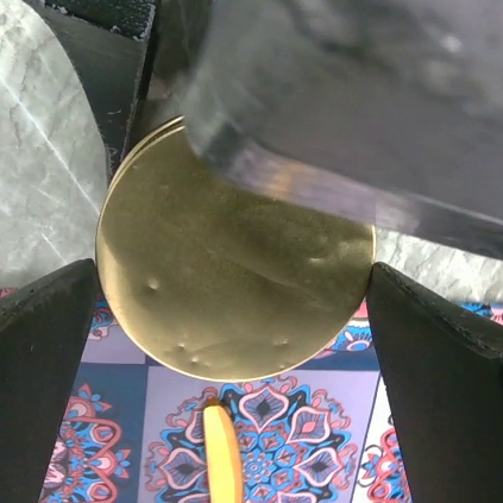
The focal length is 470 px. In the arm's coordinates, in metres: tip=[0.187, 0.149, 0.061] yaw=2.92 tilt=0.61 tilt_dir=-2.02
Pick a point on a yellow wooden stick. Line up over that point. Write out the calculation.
Yellow wooden stick: pixel (222, 448)
Spot straight below the gripper: (227, 272)
Error right in the picture: about 0.001 m
Error up in the picture: about -0.113 m
Picture right, in the arm's axes = (cos(yaw), sin(yaw)) = (cos(2.92), sin(2.92)) = (-0.976, 0.220)
Picture up, in the arm's axes = (-sin(yaw), cos(yaw)) = (-0.220, -0.976)
Move = error right * picture right + error up * picture up = 0.001 * (-0.976, 0.220) + (-0.113) * (-0.220, -0.976) = (0.024, 0.111) m
Target = tip + move = (0.187, 0.149) + (0.024, 0.111) = (0.211, 0.260) m
Length of the move = sqrt(0.024^2 + 0.111^2) = 0.114 m
Lined up already (within 0.02 m)? 0.114 >= 0.02, so no
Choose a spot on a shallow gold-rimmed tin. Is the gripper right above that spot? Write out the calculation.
Shallow gold-rimmed tin: pixel (230, 282)
Spot straight below the gripper: (227, 272)
Error right in the picture: about -0.001 m
Error up in the picture: about 0.003 m
Picture right, in the arm's axes = (cos(yaw), sin(yaw)) = (cos(2.92), sin(2.92)) = (-0.976, 0.220)
Picture up, in the arm's axes = (-sin(yaw), cos(yaw)) = (-0.220, -0.976)
Move = error right * picture right + error up * picture up = -0.001 * (-0.976, 0.220) + 0.003 * (-0.220, -0.976) = (0.000, -0.003) m
Target = tip + move = (0.187, 0.149) + (0.000, -0.003) = (0.187, 0.146) m
Length of the move = sqrt(0.000^2 + (-0.003)^2) = 0.003 m
Lined up (within 0.02 m)? 0.003 < 0.02, so yes
